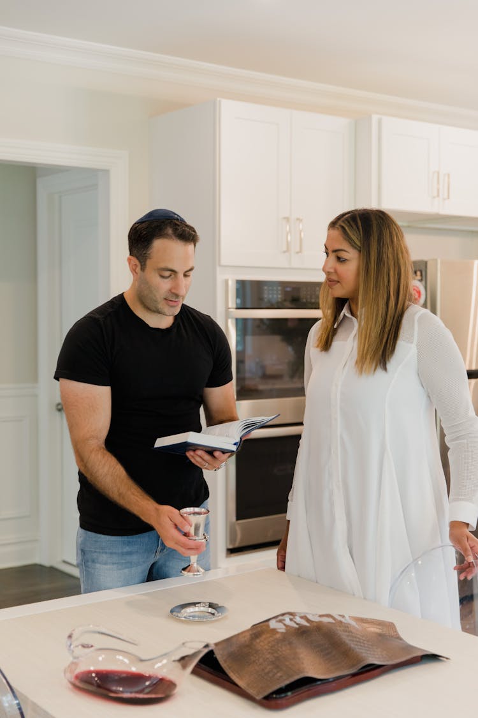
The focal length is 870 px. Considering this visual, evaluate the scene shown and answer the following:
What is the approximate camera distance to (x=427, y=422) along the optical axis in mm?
2018

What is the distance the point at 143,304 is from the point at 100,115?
202 centimetres

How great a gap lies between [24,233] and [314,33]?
6.65 feet

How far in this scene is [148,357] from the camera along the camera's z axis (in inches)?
82.8

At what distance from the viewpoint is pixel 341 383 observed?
6.68 feet

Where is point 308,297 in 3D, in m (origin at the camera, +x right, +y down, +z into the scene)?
(0.31, -0.27, 3.92)

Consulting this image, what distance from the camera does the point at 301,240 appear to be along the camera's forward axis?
12.7ft

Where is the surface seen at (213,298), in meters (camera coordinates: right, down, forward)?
(-0.11, -0.25, 3.65)

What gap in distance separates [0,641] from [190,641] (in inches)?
14.2

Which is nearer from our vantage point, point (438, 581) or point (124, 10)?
point (438, 581)

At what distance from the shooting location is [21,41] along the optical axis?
3604 mm

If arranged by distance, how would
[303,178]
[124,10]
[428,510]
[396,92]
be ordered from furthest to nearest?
[396,92]
[303,178]
[124,10]
[428,510]

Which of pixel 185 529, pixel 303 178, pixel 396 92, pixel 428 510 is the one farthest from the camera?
pixel 396 92

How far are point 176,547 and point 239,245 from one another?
7.19 feet

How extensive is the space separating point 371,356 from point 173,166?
6.99 feet

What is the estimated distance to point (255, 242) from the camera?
3738 mm

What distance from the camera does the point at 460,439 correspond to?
1982mm

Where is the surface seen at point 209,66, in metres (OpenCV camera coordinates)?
(-0.14, -1.35, 4.04)

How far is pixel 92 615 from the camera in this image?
160 centimetres

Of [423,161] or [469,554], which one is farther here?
[423,161]

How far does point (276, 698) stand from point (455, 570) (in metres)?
0.67

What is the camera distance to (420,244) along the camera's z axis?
16.4 feet

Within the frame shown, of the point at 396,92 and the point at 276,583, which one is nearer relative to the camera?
the point at 276,583
